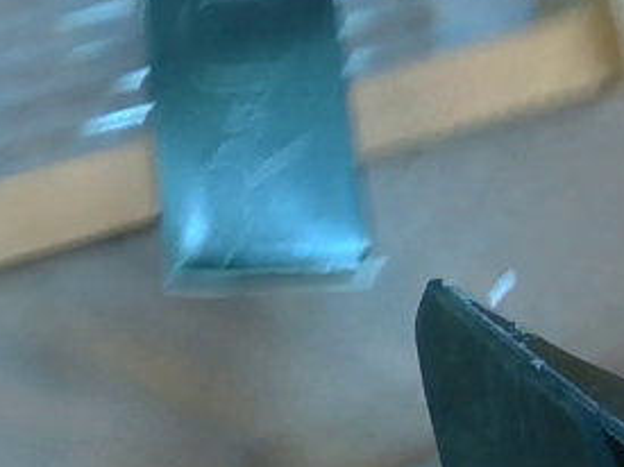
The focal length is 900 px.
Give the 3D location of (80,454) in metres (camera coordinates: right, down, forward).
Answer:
(-0.062, 0.059, 0.234)

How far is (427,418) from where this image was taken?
249 mm

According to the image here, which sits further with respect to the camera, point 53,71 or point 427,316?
point 53,71

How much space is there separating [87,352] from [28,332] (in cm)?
1.7

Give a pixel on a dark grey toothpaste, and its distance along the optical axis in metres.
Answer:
[239, 94], 0.181 metres

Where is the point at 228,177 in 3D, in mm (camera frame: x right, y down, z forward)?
(-17, -11, 180)

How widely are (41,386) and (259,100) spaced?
0.106m

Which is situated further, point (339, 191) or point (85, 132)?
point (85, 132)

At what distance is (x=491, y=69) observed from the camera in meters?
0.231

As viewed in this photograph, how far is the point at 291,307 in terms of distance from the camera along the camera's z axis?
24.5 centimetres

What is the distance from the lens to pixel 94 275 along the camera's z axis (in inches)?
9.36

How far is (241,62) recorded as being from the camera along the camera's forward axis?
0.594 feet

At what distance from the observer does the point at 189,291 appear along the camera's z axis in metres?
0.241

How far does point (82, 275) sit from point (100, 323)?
1.4 cm

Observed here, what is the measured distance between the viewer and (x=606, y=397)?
0.100m

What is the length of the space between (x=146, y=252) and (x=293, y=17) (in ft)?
0.287

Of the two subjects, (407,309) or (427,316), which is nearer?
(427,316)

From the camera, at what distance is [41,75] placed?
0.235 meters
